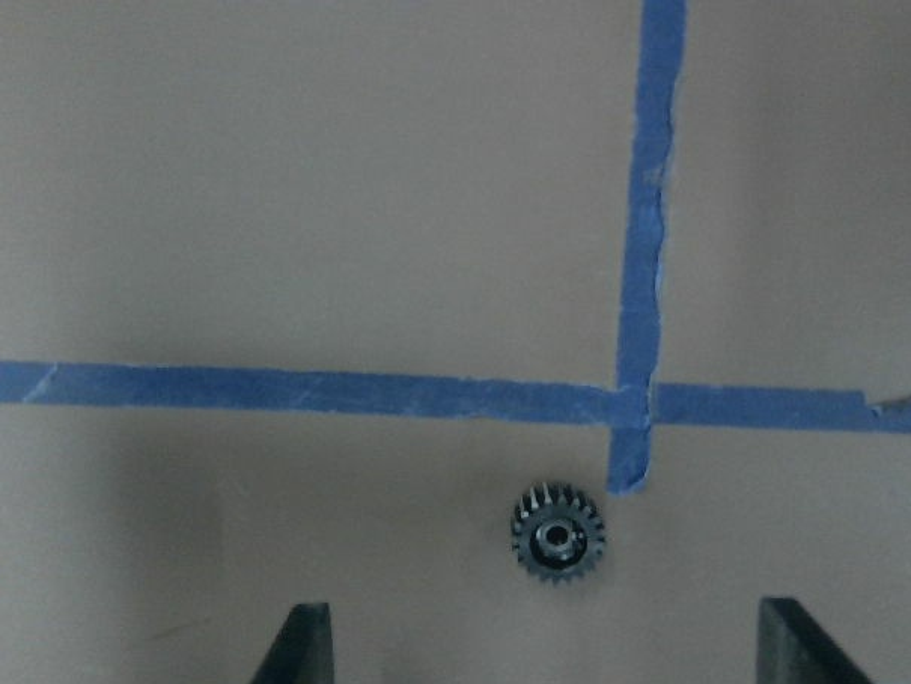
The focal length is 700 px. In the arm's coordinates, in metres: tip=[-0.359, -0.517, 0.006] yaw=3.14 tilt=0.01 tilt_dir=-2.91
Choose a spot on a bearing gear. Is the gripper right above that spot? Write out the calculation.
Bearing gear: pixel (557, 534)
Going straight down, the gripper lands at: (535, 589)
Gap right in the image ≈ 0.005 m
Gap up in the image ≈ 0.016 m
Image right, in the arm's axes = (cos(yaw), sin(yaw)) = (cos(3.14), sin(3.14)) = (-1.000, 0.002)
Image up, in the arm's axes = (-sin(yaw), cos(yaw)) = (-0.002, -1.000)
Move = gap right · image right + gap up · image up = 0.005 · (-1.000, 0.002) + 0.016 · (-0.002, -1.000) = (-0.005, -0.016) m
Goal = tip + move = (-0.359, -0.517) + (-0.005, -0.016) = (-0.364, -0.533) m
Length of the move = √((-0.005)² + (-0.016)²) = 0.017 m
Lined up (within 0.02 m)? 0.017 < 0.02, so yes
